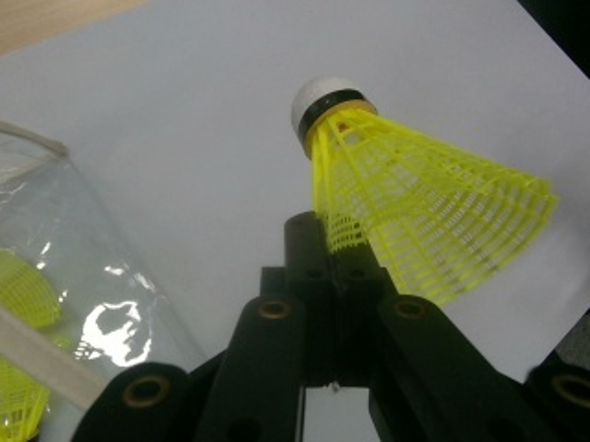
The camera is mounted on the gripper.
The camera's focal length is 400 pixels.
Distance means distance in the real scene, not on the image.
Pixel x=430, y=78 and pixel x=122, y=347: distance? Round it. -> Around 40 centimetres.
What's the camera's distance to pixel x=572, y=306? Round it. -> Around 41 centimetres.
If I'm looking through this camera, how far away is pixel x=100, y=288? Round it. -> Around 30 centimetres.
Identify the one closer to the camera: pixel x=122, y=347 or pixel x=207, y=209. -> Pixel x=122, y=347.
Next, the distance between pixel x=502, y=350 and pixel x=207, y=209. Round it. -> Around 30 centimetres.
I'm trying to tell which is farther from the camera, pixel x=498, y=336 or pixel x=430, y=78. -> Pixel x=430, y=78.
Find the depth of pixel x=502, y=350. Round it. -> Around 37 centimetres.
